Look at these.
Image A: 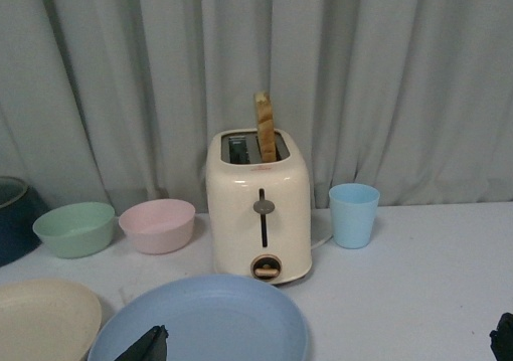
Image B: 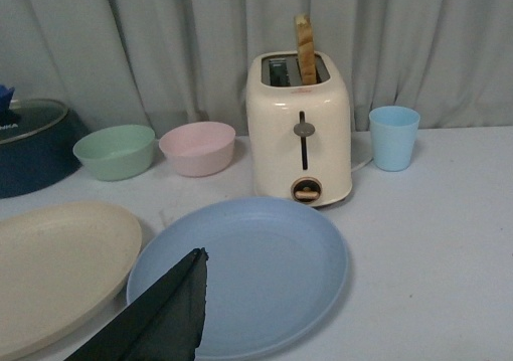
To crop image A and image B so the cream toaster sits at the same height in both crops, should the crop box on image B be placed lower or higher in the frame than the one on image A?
Higher
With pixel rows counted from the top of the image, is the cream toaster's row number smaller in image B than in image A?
Yes
